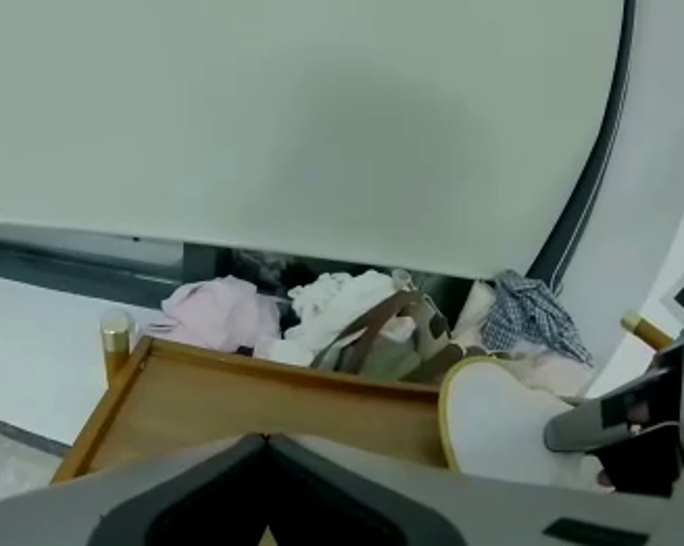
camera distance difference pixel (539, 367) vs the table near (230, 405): 41 centimeters
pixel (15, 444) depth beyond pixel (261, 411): 26 centimeters
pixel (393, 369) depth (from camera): 56 centimeters
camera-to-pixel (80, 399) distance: 52 centimeters
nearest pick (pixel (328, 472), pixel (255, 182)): pixel (328, 472)
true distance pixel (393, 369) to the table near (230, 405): 38 centimeters
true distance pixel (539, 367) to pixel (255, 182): 70 centimeters
